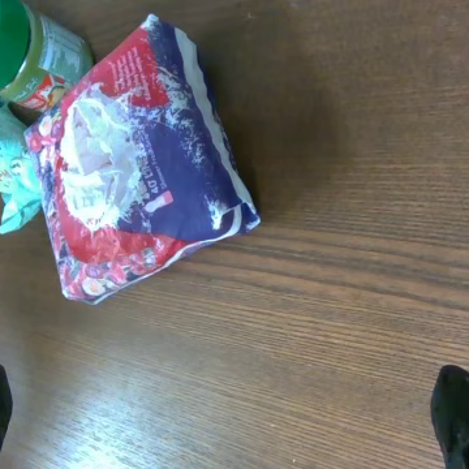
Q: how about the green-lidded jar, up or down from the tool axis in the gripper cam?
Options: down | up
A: up
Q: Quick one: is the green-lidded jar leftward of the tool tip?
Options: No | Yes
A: Yes
